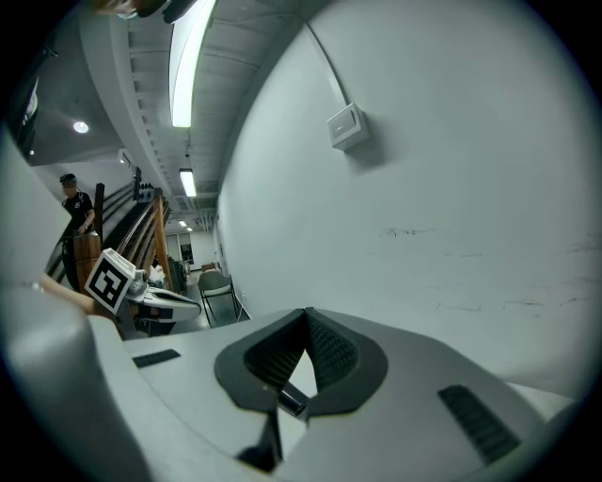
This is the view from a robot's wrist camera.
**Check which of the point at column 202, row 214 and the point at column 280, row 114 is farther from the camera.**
The point at column 202, row 214.

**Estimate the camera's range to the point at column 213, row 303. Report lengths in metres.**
2.44 meters.

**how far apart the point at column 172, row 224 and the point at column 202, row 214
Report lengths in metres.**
1.51 meters.

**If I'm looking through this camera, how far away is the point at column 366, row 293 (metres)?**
0.34 meters.

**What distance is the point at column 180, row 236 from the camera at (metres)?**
4.23 meters.

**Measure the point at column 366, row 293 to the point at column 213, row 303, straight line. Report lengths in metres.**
3.11 meters.

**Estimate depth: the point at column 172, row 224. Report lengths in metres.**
3.82 meters.

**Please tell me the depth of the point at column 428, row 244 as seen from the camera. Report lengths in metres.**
0.22 meters.

